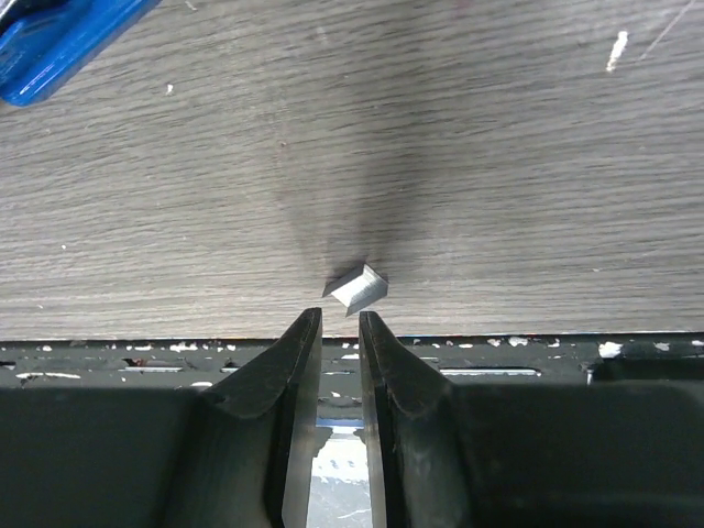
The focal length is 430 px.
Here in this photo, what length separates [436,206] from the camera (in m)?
0.129

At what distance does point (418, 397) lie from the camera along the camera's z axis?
75 millimetres

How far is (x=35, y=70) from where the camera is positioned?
11.1 cm

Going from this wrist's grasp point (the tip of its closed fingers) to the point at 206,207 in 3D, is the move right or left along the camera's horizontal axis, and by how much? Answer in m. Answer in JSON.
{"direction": "left", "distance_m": 0.045}

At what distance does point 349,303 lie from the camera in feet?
0.537

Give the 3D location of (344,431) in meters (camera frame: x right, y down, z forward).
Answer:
(-0.001, 0.085, 0.226)

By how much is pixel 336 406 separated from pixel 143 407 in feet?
0.628

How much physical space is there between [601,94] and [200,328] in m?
0.170

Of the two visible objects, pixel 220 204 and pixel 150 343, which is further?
pixel 150 343

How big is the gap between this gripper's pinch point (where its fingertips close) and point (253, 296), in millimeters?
42

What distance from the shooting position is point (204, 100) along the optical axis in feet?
0.392

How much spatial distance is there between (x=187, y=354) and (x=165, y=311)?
0.030 meters

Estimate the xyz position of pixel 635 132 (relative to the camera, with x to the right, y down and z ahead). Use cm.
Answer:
(7.1, -3.4, 10.5)

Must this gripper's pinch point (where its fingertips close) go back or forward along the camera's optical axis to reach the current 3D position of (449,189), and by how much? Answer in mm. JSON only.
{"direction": "back", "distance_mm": 25}

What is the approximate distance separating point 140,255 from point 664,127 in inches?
6.78

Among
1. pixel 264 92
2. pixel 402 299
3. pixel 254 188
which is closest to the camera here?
pixel 264 92

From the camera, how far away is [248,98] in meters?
0.117

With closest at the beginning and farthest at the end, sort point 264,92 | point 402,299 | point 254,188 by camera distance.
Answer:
point 264,92 < point 254,188 < point 402,299

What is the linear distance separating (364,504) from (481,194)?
0.808 feet

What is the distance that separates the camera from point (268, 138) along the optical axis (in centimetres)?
12.4

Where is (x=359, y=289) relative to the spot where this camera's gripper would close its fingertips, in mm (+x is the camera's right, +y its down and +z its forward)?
(7, -10, 7)

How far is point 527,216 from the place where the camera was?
126 mm

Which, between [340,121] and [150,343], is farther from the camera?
[150,343]

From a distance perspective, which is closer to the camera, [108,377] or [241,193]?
[241,193]

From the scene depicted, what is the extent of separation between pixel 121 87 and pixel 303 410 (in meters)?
0.102

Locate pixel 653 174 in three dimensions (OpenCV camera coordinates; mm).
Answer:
(80, -25, 111)

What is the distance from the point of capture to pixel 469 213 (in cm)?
12.9
